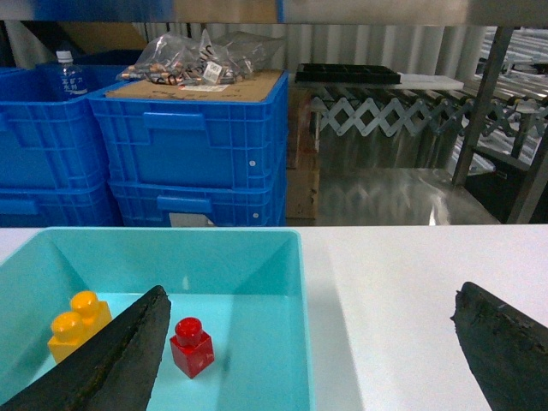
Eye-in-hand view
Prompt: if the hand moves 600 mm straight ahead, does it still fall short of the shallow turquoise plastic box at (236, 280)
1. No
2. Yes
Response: 1.

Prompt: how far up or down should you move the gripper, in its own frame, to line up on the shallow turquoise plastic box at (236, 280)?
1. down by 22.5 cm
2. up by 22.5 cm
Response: 1.

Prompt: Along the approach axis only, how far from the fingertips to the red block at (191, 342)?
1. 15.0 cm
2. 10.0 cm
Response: 1.

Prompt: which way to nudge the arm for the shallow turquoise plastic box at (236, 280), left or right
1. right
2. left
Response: 2.

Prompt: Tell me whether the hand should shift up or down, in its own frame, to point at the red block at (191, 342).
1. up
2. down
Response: 2.

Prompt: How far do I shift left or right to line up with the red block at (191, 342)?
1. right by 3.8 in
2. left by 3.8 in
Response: 2.

